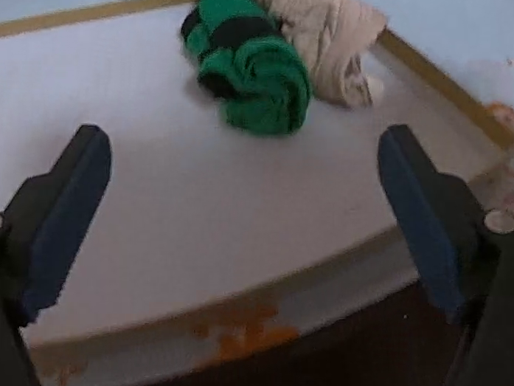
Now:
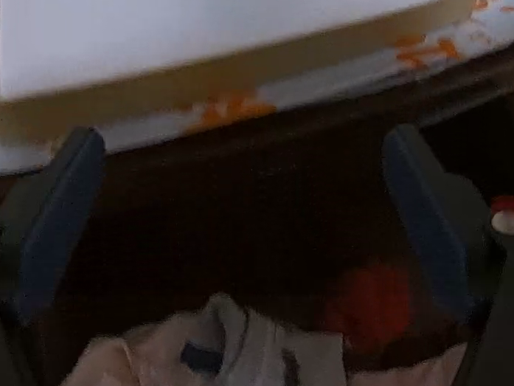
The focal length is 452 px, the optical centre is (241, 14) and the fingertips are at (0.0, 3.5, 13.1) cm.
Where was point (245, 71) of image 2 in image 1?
[265, 298]
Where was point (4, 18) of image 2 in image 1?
out of view
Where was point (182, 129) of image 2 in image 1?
[197, 363]
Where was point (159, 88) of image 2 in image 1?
[171, 327]
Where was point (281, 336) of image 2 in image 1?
out of view
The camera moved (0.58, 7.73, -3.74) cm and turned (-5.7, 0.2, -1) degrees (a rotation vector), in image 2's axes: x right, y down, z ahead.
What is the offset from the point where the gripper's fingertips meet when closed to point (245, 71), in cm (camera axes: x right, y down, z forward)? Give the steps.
In image 1: (265, 298)
Lens distortion: too large to triangulate
Depth by eye ≈ 21.4 cm
Right of the camera = (x - centre x) · depth / focal length = (245 - 241) · 21.4 / 452 = 0.2 cm
Down from the camera = (y - centre y) · depth / focal length = (71 - 14) · 21.4 / 452 = 2.7 cm
Offset = (right, down, depth) - fingertips = (0.2, 2.7, 21.4) - (0.0, 3.5, 13.1) = (0.2, -0.8, 8.3) cm
Between the fingers? no
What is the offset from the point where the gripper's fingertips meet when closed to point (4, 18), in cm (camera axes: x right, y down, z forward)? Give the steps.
In image 1: out of view, so can't triangulate
Depth by eye ≈ 25.6 cm
Right of the camera ≈ -14.9 cm
Down from the camera ≈ 0.2 cm
Offset = (right, down, depth) - fingertips = (-14.9, 0.2, 25.6) - (0.0, 3.5, 13.1) = (-14.9, -3.3, 12.5) cm
Between the fingers? no
